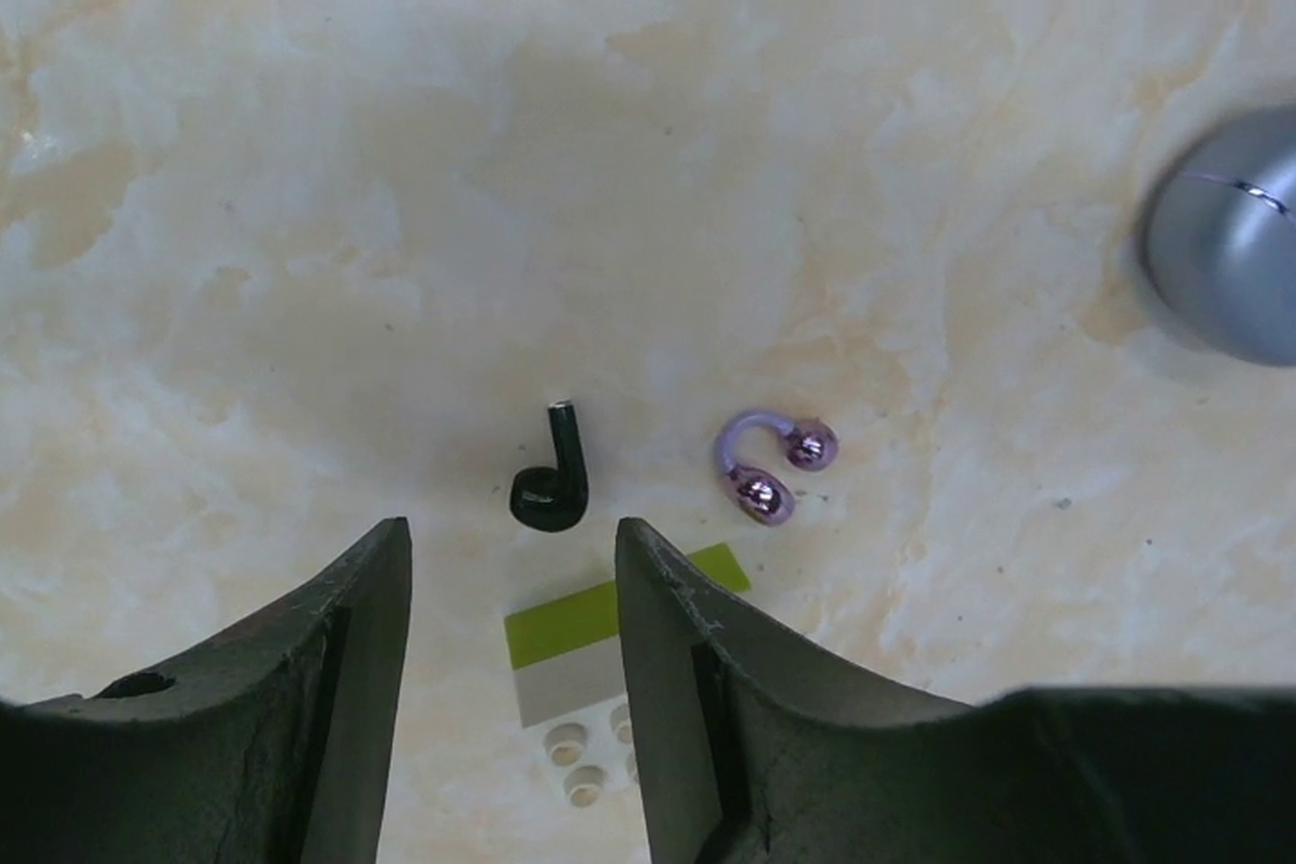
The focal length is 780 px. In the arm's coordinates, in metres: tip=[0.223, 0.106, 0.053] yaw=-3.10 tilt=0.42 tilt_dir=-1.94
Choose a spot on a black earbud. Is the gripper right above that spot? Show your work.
Black earbud: at (551, 490)
Spot straight below the gripper: (485, 443)
Gap right in the picture ~ 0.016 m
Gap up in the picture ~ -0.011 m
Picture right, in the arm's axes = (cos(yaw), sin(yaw)) = (cos(-3.10), sin(-3.10)) = (-0.999, -0.042)
Picture up, in the arm's axes = (-sin(yaw), cos(yaw)) = (0.042, -0.999)
Move = gap right * picture right + gap up * picture up = 0.016 * (-0.999, -0.042) + (-0.011) * (0.042, -0.999) = (-0.016, 0.010) m
New position = tip + move = (0.223, 0.106) + (-0.016, 0.010) = (0.207, 0.116) m
Length of the move = sqrt((-0.016)**2 + 0.010**2) = 0.019 m
Lined up (within 0.02 m)? 0.019 < 0.02, so yes
